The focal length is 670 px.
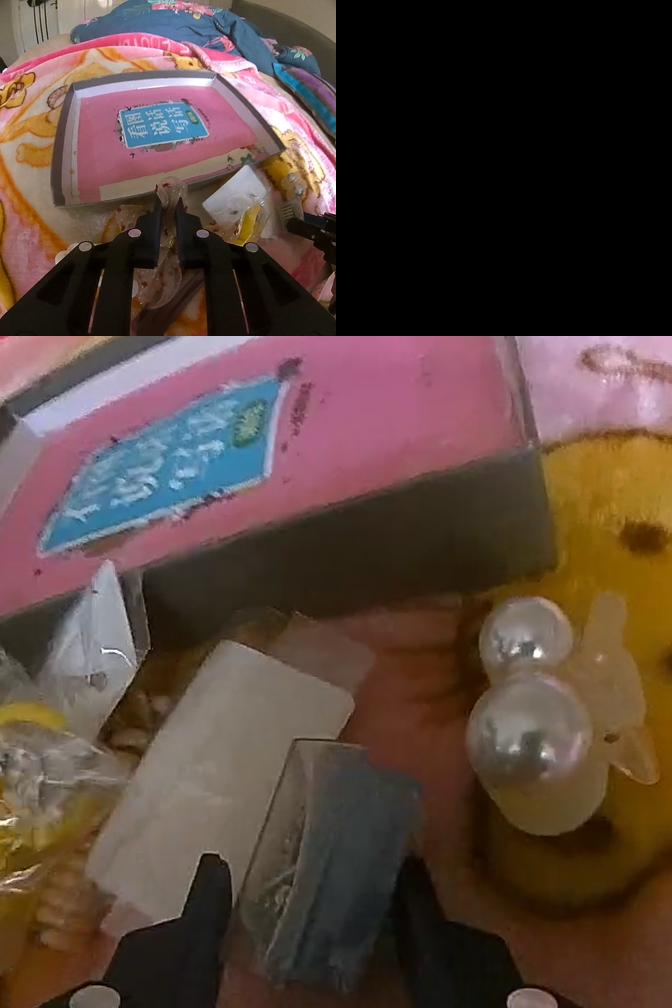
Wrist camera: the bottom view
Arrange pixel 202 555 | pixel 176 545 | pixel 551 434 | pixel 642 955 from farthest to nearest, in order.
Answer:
pixel 176 545 → pixel 551 434 → pixel 202 555 → pixel 642 955

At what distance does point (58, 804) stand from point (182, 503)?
0.145 m

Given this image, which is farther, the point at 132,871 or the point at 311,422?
the point at 311,422

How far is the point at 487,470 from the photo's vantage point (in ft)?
0.481

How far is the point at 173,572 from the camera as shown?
177 mm

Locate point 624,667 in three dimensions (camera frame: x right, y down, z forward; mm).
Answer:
(53, -1, 115)

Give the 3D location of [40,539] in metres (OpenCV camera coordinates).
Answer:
(-0.142, -0.066, 0.297)

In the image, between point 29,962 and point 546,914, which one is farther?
point 29,962

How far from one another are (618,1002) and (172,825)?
0.334ft

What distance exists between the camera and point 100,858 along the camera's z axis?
15.0 centimetres

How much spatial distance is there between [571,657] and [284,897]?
69mm

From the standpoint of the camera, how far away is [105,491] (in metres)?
0.290

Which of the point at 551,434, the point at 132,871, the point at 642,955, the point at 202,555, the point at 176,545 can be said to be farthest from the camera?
the point at 176,545

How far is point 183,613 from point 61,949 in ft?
0.334

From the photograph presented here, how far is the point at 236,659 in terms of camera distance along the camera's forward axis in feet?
0.549

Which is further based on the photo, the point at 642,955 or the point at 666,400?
the point at 666,400

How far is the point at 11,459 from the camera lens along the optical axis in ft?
1.217

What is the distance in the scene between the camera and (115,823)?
153 millimetres

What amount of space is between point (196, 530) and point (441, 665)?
0.121m

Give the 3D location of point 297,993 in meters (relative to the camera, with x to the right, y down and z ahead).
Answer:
(-0.008, 0.066, 0.127)

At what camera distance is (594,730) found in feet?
0.364

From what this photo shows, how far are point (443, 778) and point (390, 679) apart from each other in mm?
34

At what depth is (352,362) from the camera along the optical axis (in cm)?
27.3
